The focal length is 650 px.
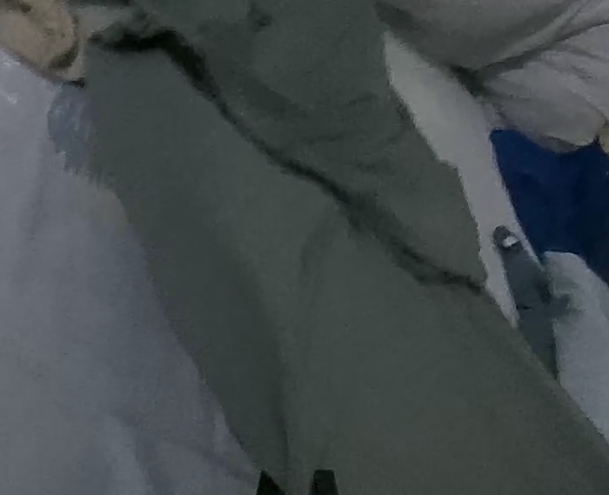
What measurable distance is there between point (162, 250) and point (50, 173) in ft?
0.229

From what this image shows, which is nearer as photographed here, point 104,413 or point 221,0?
point 104,413

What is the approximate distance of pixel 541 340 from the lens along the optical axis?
26.94 inches

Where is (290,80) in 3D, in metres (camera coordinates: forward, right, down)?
(0.484, -0.010, -0.126)

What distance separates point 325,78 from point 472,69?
0.672 m

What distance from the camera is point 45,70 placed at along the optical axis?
33.1cm

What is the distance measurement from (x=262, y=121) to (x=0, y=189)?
211 mm

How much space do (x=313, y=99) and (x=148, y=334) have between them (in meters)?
0.260

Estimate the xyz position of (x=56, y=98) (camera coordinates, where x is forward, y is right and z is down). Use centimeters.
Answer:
(32.8, -13.2, -8.3)

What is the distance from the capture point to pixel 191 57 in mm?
427

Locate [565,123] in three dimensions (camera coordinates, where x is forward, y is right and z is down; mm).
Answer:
(1119, 475, -235)

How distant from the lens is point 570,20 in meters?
1.019

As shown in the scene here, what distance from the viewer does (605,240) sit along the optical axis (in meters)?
1.109

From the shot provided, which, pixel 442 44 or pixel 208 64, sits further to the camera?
pixel 442 44

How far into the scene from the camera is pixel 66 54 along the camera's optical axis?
0.346 m

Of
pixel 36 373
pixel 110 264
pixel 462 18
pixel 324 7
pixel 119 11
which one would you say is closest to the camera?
pixel 36 373

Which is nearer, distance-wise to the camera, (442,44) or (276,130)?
(276,130)

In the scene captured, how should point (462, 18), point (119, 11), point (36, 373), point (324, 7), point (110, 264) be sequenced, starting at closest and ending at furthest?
point (36, 373) < point (110, 264) < point (119, 11) < point (324, 7) < point (462, 18)

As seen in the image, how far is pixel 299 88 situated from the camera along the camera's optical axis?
1.595ft

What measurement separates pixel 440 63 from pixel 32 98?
88.4 cm

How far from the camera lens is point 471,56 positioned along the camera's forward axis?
1.059 metres

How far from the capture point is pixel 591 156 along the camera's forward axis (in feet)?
3.917

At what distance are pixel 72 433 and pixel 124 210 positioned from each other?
126mm
